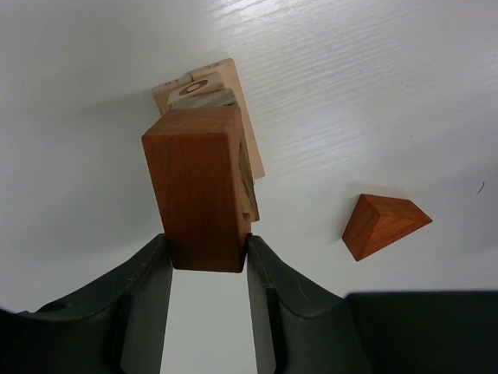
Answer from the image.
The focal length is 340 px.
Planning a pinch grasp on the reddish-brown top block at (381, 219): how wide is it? 37 millimeters
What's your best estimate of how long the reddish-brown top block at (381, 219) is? 55 millimeters
